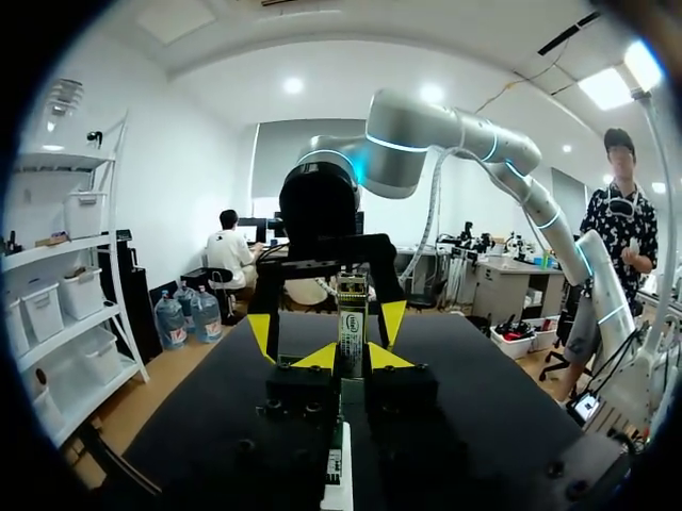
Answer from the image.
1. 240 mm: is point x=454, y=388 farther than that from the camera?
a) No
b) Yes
b) Yes
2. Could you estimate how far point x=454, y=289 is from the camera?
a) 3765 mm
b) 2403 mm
b) 2403 mm
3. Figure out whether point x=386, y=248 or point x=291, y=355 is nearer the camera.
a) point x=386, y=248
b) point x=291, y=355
a) point x=386, y=248
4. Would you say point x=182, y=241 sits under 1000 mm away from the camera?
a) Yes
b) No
b) No
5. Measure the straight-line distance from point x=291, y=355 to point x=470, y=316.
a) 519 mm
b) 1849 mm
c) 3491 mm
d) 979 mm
b) 1849 mm
